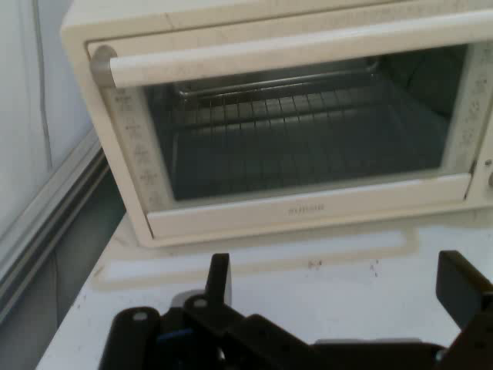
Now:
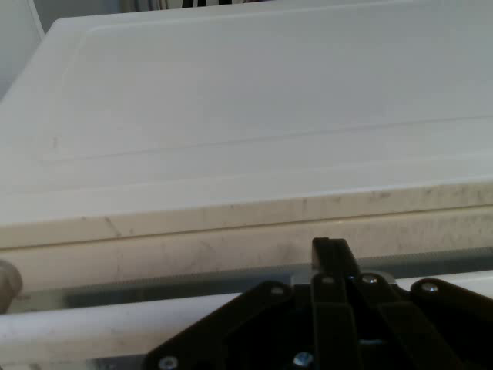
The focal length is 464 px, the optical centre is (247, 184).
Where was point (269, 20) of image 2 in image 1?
out of view
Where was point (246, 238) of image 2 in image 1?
[244, 29]
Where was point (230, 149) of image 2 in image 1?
out of view
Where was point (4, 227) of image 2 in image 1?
[110, 22]
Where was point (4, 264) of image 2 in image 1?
[109, 48]
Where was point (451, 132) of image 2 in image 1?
out of view
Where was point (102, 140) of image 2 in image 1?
out of view
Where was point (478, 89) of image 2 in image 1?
out of view
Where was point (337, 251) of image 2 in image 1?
out of view
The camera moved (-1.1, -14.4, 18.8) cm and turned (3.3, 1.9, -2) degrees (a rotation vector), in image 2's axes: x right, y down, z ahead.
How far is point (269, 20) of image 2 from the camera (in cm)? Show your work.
Match in image 1: out of view, so can't triangulate
Depth ~ 43.4 cm
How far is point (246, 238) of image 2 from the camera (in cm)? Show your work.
Match in image 1: (244, 29)
Lens distortion: small
Corrected for the turn = (244, 29) rotated by (-3.3, -1.9, 2) degrees = (234, 58)
Parallax in y = 58 - 238 = -180 px
Pixels from centre = 58 - 184 = -126 px
Depth = (focal length * move down - pixels from centre * move ahead) / parallax = (464 * (-14.4) - (-126) * 18.8) / (-180) = (-6681.6 - (-2368.8)) / (-180) = -4312.8 / (-180) = 24.0 cm
